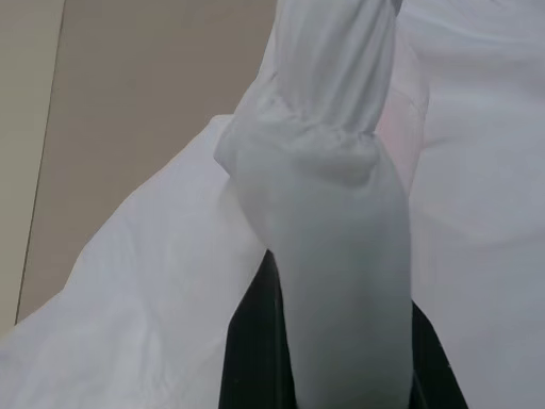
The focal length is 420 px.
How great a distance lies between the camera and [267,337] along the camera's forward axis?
0.062m

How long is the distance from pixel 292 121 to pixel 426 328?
1.57 inches

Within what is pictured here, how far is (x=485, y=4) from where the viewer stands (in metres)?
0.253

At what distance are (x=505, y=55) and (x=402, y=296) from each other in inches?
8.94

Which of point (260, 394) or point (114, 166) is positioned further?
point (114, 166)

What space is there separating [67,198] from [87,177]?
0.063 ft

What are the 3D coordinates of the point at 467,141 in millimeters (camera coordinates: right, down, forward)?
(101, -33, 218)

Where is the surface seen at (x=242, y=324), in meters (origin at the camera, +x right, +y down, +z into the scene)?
(-0.005, 0.019, 0.065)

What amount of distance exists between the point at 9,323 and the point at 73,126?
5.81 inches

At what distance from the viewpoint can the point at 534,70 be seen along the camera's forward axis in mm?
244

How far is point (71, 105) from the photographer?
1.076ft

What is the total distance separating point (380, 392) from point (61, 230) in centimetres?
25.4

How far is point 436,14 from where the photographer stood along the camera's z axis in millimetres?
253

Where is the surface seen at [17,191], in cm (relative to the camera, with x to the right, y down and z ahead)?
(-18.5, -1.0, 30.0)

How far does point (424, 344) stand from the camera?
2.59 inches

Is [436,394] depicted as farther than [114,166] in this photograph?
No

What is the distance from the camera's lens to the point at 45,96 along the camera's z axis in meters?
0.346

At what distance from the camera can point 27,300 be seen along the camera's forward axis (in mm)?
249

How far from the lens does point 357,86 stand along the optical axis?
62 mm

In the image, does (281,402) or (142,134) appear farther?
(142,134)
